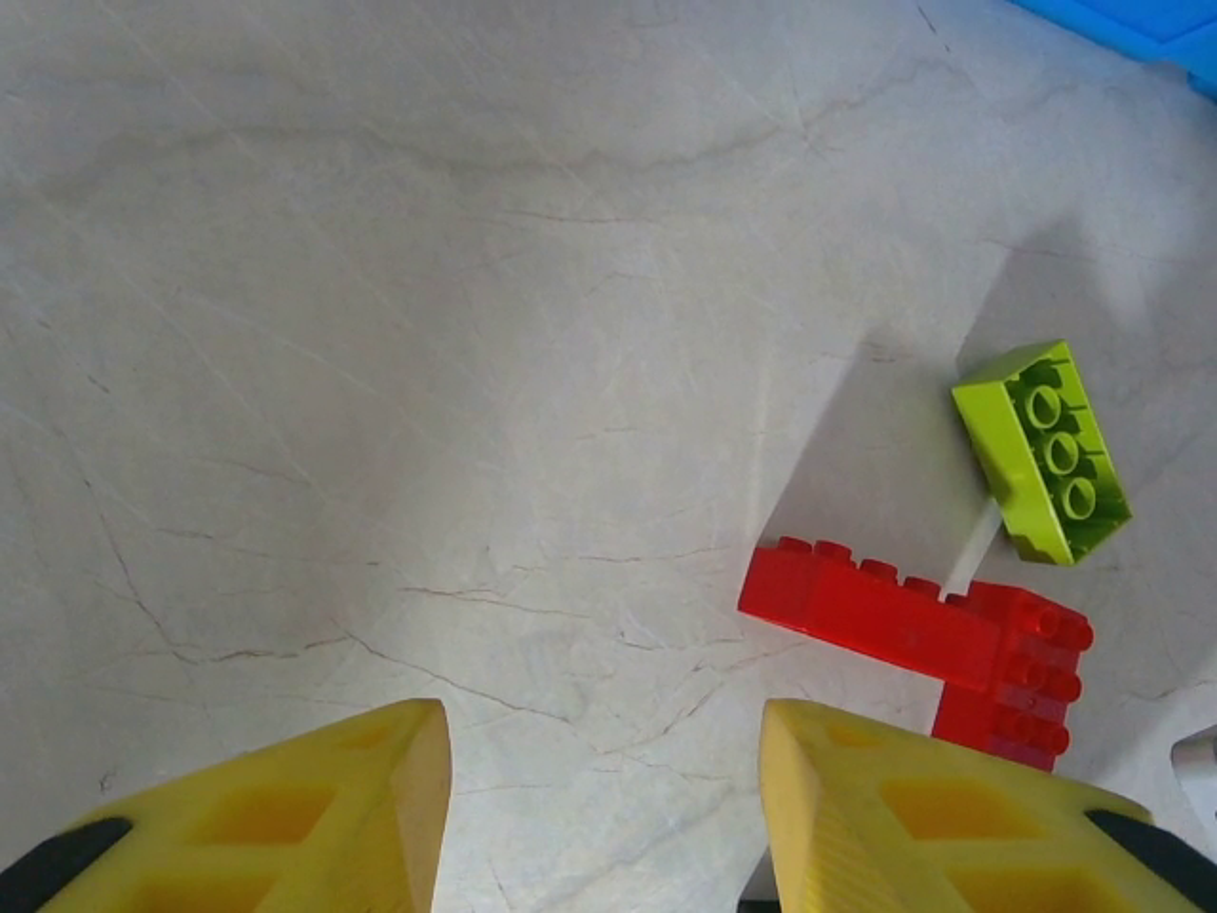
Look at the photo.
Toward the red lego at (x=1003, y=647), the green lego at (x=1023, y=407) must move in the image in this vertical direction: down.
To reach the horizontal middle of the picture, the red lego at (x=1003, y=647) must slide left.
To reach the horizontal middle of the picture, the green lego at (x=1023, y=407) must slide left.
